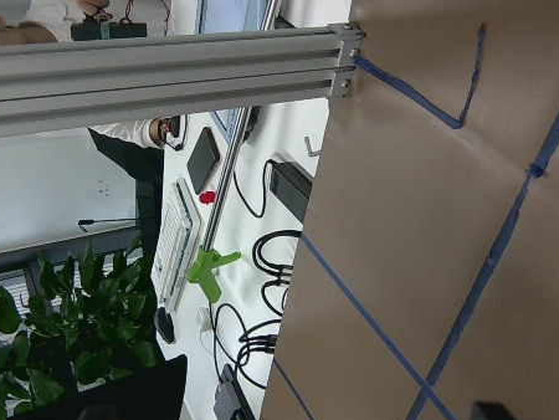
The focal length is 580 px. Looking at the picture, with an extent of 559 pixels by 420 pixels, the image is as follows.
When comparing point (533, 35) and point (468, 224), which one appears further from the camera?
point (468, 224)

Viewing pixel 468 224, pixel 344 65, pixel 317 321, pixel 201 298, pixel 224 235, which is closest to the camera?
pixel 468 224

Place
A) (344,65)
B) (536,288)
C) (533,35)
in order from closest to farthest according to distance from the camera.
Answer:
(533,35), (536,288), (344,65)

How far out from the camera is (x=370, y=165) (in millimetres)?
570

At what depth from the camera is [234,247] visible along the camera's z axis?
1096 mm

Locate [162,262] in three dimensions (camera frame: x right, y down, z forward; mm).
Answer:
(-304, 137, 1481)

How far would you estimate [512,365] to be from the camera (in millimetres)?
465

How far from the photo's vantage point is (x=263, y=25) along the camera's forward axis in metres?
0.766

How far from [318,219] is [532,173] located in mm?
292

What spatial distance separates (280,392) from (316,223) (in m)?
0.320

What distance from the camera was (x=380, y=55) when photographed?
52.4 cm

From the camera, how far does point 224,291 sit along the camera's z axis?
46.81 inches

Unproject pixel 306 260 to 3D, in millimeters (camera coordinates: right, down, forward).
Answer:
(33, 62, 716)

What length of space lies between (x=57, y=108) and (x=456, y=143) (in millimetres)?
314

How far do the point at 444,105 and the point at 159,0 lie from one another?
0.914 m

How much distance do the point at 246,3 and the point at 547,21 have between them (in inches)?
19.93

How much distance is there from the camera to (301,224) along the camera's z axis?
33.74 inches

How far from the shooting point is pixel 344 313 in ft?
2.186

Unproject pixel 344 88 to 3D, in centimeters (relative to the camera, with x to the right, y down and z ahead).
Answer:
(6.2, -11.6, 56.0)

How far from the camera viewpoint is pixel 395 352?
0.596 meters

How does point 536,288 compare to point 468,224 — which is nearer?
point 536,288

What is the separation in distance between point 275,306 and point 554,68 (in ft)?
2.046

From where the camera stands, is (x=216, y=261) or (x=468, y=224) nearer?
(x=468, y=224)
